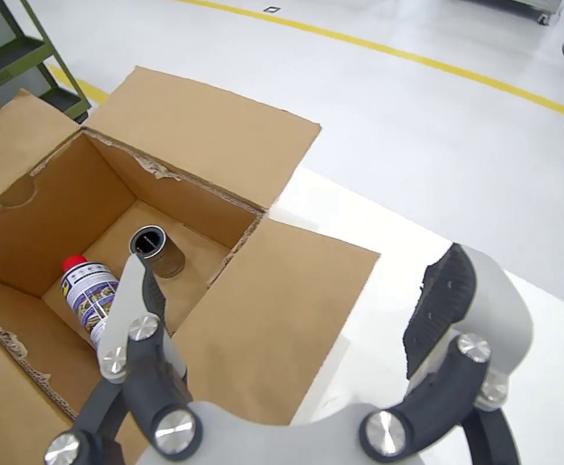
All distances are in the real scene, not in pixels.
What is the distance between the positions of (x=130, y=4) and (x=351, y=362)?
3852mm

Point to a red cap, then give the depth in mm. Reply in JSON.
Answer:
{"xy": [74, 263], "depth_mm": 398}

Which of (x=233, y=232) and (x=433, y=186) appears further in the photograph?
(x=433, y=186)

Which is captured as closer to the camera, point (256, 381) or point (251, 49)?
point (256, 381)

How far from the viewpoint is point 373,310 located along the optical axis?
0.381m

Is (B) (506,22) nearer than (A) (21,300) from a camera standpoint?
No

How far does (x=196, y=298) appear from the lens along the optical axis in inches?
16.10

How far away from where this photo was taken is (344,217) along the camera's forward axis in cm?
46.1

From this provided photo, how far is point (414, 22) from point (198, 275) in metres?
2.711

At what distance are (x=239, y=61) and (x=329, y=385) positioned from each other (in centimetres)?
222.0

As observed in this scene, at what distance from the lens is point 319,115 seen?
5.276ft

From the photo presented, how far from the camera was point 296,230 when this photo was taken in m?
0.260

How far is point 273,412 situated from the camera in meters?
0.189

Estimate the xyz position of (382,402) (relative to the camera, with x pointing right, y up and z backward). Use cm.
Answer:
(12.1, -20.9, -32.4)

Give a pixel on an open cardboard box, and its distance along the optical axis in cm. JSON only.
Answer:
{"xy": [255, 317], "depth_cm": 22.6}

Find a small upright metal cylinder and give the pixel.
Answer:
(154,250)

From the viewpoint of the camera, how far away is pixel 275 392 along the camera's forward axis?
0.641 ft

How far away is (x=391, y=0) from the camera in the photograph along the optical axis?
2378mm

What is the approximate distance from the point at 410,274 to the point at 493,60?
2242 millimetres

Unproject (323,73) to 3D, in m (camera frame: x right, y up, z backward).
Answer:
(0.260, 1.056, -1.837)
